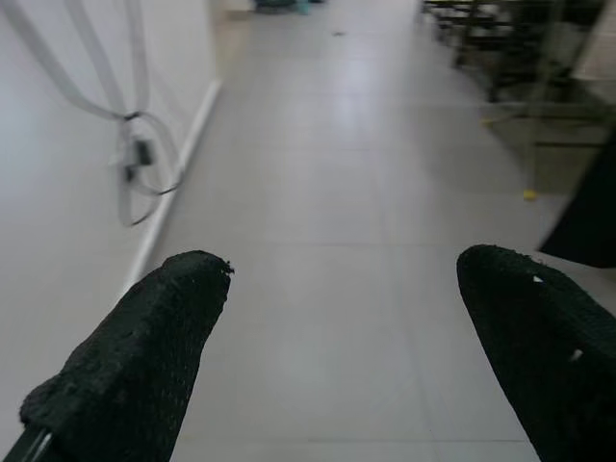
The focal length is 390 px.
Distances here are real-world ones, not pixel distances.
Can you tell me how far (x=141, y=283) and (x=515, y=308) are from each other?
0.261 feet

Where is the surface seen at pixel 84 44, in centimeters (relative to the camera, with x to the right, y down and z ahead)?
(-41.5, -34.0, 71.1)

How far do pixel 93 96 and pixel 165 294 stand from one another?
0.84 m

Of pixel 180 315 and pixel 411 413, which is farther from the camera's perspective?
pixel 411 413

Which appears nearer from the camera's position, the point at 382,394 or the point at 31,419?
the point at 31,419

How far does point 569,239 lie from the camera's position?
3.272ft

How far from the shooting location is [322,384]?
85.1 centimetres

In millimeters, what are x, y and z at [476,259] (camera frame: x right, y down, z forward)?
(41, 7, 98)

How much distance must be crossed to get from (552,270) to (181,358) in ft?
0.25

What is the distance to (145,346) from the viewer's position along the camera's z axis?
6.3 cm

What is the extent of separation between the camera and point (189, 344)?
7.9cm

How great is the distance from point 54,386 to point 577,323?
8.5cm

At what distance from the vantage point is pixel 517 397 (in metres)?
0.08

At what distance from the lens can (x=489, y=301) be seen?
8.9cm

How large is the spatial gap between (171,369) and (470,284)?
73 mm

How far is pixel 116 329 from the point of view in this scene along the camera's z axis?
0.07 meters

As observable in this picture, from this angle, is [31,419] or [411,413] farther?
[411,413]

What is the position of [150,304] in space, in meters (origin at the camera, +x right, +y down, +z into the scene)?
(-0.029, 0.013, 0.070)

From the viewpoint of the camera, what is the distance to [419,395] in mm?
843

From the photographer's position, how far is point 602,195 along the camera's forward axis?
89.0cm
